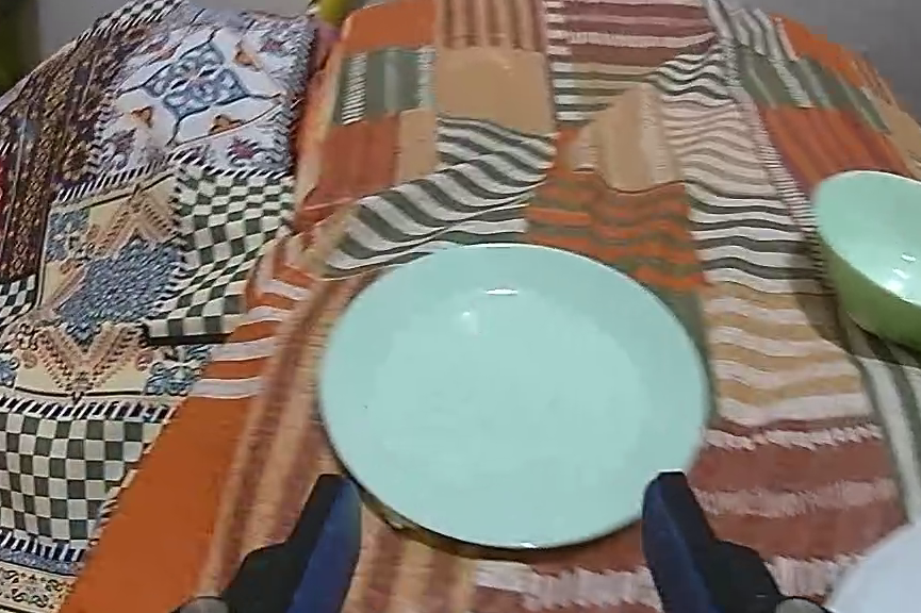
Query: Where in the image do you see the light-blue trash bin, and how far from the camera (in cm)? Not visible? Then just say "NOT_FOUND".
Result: NOT_FOUND
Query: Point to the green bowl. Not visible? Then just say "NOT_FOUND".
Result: 918,257
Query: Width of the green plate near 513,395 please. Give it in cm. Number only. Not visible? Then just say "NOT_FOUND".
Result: 18.4
